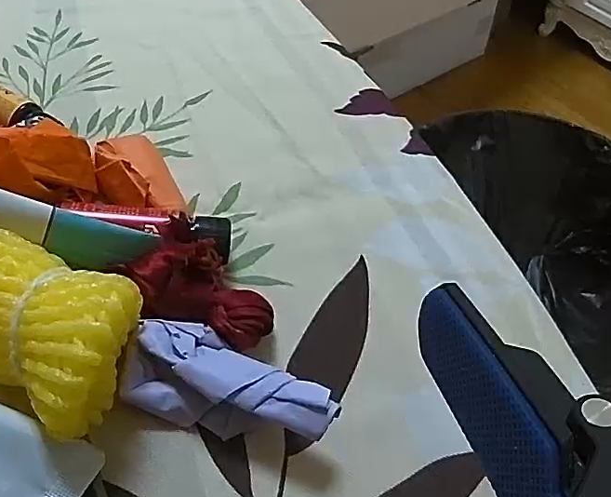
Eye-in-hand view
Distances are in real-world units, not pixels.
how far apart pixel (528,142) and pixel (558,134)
~3.0 centimeters
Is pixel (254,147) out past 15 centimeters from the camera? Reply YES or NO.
YES
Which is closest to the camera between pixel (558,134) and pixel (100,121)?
pixel (100,121)
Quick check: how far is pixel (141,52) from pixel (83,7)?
~8.2 centimeters
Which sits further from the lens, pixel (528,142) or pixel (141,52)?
pixel (528,142)
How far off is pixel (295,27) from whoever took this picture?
~37.5 centimeters
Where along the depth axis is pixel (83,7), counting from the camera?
~35.9 centimeters
